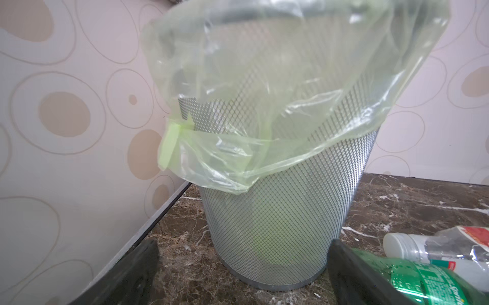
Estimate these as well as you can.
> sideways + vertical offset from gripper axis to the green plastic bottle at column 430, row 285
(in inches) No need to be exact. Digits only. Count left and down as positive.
-7, 4
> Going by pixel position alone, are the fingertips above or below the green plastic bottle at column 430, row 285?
above
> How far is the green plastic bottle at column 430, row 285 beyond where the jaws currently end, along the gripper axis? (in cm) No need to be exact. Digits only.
3
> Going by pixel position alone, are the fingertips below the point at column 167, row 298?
no
